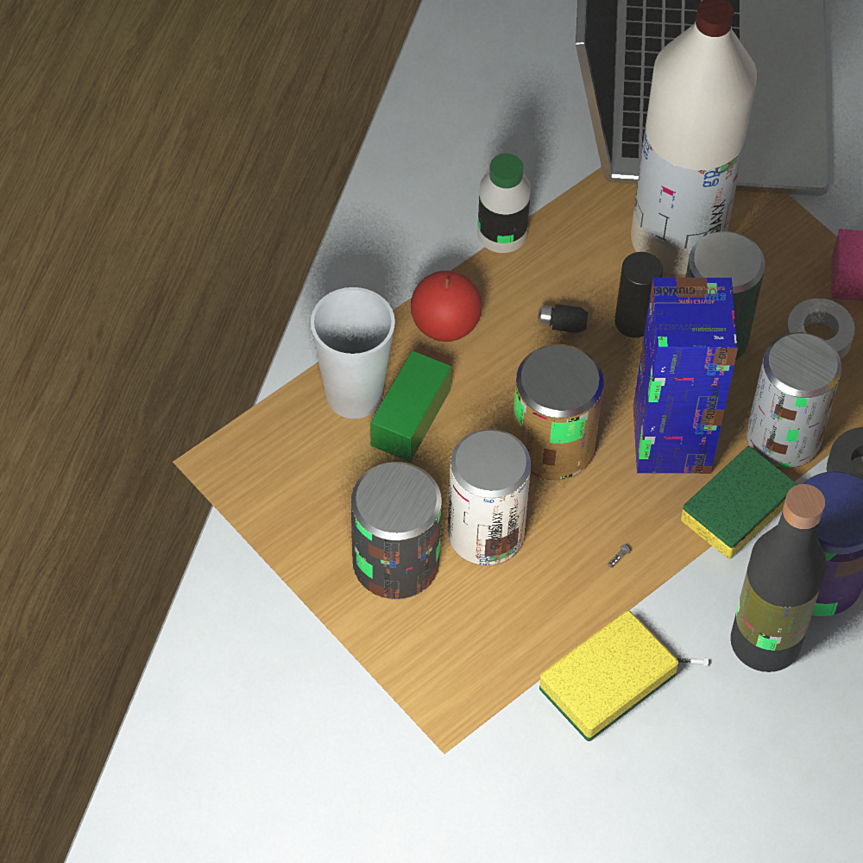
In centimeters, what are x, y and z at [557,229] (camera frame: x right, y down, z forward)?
(11.7, -18.9, 230.0)

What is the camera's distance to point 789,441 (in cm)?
212.4

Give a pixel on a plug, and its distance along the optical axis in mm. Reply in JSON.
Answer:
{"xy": [563, 318], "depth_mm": 2220}

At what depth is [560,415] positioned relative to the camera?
6.771ft

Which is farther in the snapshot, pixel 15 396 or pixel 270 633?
pixel 15 396

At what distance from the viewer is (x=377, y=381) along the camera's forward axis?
2140 mm

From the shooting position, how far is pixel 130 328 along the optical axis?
328.0cm

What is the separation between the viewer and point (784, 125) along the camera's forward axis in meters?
2.35

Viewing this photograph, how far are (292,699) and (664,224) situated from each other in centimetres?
55.1

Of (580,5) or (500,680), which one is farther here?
(580,5)

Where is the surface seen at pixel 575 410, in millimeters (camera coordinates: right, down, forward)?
(120, -18, 2064)

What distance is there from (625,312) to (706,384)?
19.1cm

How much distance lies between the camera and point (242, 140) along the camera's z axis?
11.326ft

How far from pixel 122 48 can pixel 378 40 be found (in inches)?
14.43

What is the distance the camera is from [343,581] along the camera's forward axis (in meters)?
2.10

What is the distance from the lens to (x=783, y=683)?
205.4cm

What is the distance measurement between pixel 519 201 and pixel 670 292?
0.25 meters

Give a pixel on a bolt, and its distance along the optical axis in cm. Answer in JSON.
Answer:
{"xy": [619, 555], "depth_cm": 210.9}

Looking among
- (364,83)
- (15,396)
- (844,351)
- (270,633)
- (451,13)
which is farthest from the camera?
(364,83)
